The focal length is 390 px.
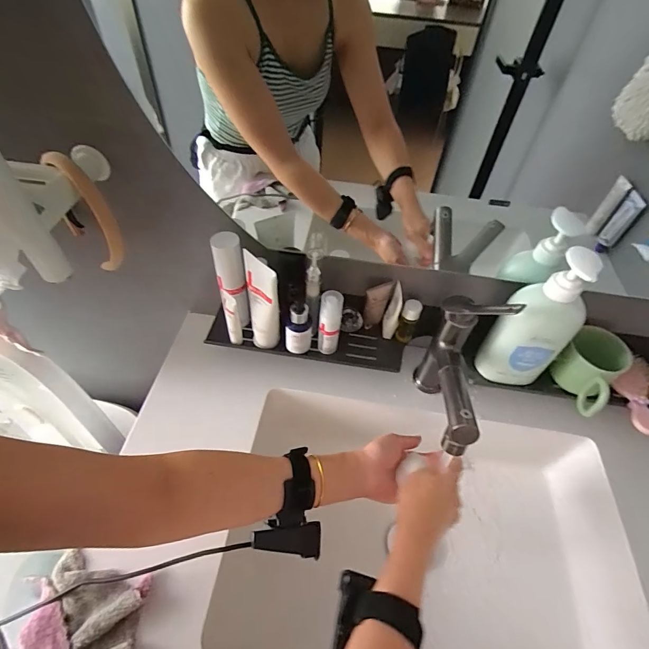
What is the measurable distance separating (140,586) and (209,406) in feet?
1.18

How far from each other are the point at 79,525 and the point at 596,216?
1100mm

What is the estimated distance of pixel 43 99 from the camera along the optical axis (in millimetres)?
423

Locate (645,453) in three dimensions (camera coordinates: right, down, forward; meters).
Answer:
(0.486, 0.195, 0.585)

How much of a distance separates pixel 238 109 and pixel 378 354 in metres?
0.60

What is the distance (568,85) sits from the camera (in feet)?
4.24

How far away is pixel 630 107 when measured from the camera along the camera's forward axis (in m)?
0.79

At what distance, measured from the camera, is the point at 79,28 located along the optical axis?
354 mm

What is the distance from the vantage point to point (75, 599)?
16.54 inches

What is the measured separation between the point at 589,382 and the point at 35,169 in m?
0.75

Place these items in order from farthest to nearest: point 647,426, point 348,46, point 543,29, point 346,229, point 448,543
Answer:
point 543,29, point 348,46, point 346,229, point 448,543, point 647,426

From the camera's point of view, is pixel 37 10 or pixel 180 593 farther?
pixel 180 593

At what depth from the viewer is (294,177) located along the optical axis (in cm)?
70.2

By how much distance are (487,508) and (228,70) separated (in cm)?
90.6

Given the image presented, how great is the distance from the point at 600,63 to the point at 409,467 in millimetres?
1492

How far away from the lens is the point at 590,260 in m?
0.42

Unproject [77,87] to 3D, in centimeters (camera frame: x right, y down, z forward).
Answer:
(-26.0, -24.9, 40.7)

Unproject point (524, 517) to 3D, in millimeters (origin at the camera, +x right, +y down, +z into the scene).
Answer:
(316, 304, 611)

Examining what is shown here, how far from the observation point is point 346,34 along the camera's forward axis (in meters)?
0.82

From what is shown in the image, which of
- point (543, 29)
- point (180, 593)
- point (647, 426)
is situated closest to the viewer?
point (180, 593)

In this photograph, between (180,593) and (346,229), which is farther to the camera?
(346,229)

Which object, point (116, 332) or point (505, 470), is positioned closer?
point (505, 470)

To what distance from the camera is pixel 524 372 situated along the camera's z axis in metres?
0.54
